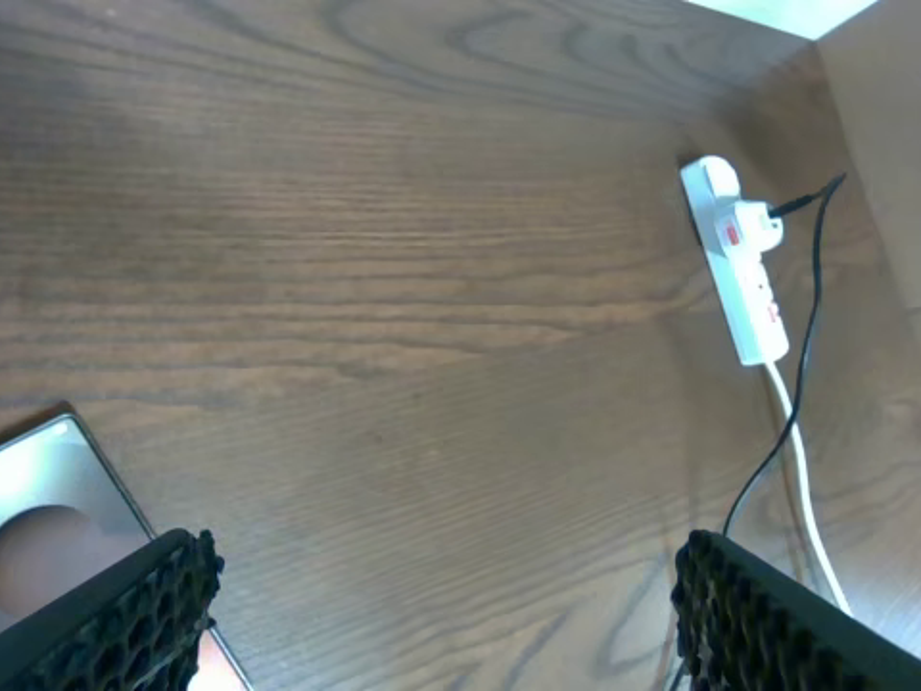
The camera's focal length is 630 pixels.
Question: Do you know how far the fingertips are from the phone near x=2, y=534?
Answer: about 10.1 inches

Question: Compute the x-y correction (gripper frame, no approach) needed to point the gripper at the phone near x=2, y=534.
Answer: left by 7.4 inches / down by 4.5 inches

